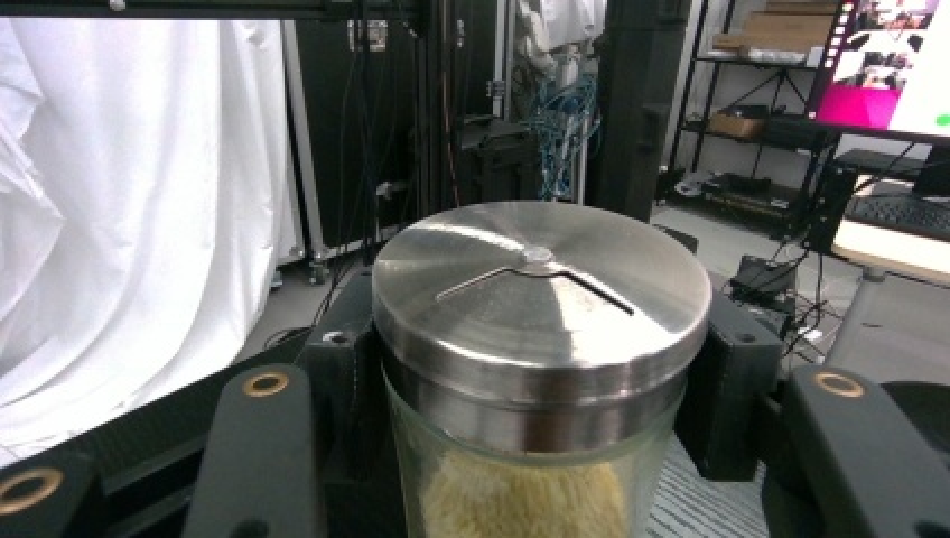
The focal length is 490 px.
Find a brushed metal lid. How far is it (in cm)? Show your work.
Position in the image: (543, 297)
Edges: (377, 326), (704, 326)
Apparent span = 704 - 377 = 327 px
Actual span: about 4.8 cm
Distance from the camera = focal length * actual span / apparent span = 490 * 4.8 / 327 = 7.2 cm
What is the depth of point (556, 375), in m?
0.062
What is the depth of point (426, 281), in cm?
7.8
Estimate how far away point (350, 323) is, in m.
0.080
